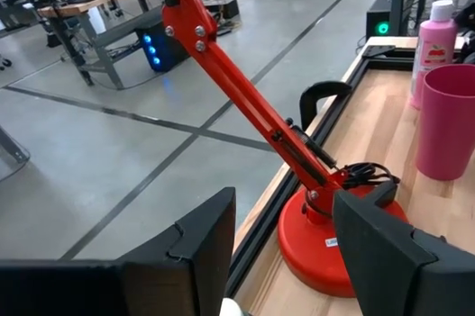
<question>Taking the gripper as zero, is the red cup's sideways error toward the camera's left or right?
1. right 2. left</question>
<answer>1.</answer>
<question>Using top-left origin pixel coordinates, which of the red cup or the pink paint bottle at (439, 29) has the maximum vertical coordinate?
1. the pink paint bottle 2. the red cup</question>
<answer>2.</answer>
